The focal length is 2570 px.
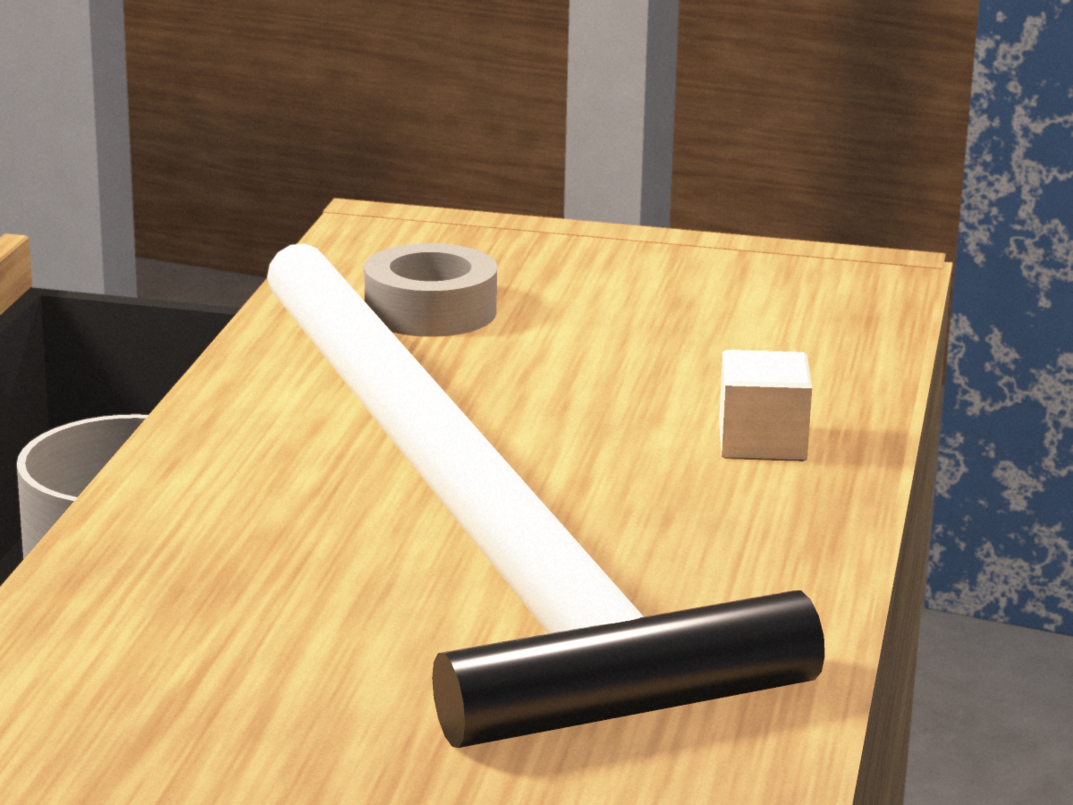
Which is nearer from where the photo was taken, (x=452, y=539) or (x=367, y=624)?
(x=367, y=624)

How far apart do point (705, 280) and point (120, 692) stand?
1.264ft

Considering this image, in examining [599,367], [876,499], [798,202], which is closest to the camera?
[876,499]

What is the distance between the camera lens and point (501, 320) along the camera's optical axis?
100.2cm

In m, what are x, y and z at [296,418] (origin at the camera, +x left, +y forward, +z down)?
(0.085, 0.914, 0.006)

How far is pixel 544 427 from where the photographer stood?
2.986ft

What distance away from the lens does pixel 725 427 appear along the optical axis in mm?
883

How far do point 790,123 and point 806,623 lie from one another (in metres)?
3.412

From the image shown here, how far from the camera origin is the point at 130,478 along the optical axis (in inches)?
34.09

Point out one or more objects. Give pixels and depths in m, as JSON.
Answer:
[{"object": "block", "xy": [764, 405], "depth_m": 0.879}, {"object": "hammer", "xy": [538, 561], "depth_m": 0.767}]

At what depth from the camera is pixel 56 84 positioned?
281.1 cm

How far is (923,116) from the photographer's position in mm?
4010

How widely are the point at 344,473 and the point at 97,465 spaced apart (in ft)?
0.532

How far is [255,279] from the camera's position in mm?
4543

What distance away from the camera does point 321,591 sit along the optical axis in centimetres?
79.5

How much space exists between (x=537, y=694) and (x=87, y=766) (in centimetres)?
12.5

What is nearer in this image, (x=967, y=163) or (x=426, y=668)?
(x=426, y=668)

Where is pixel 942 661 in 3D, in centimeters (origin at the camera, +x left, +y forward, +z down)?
(-52.9, 334.1, 33.7)
